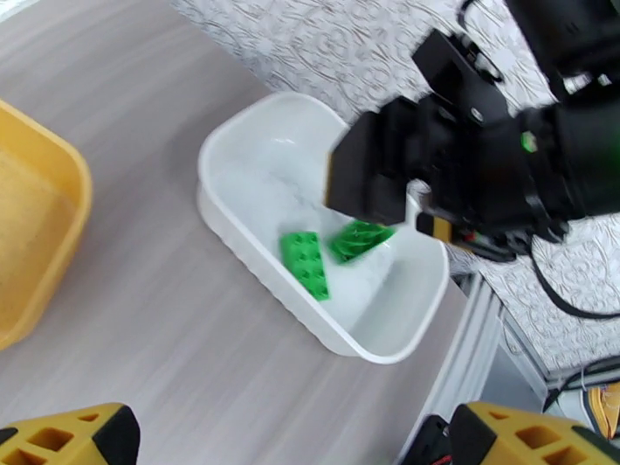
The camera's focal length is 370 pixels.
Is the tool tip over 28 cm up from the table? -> no
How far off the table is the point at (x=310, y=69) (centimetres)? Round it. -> 4
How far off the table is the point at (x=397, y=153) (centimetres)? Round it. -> 19
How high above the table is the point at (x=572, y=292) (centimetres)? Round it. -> 13
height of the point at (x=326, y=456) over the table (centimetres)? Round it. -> 0
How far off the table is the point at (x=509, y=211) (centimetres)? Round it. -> 23
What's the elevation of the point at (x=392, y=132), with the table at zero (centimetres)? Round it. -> 19
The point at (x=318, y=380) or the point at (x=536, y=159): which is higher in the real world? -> point at (x=536, y=159)
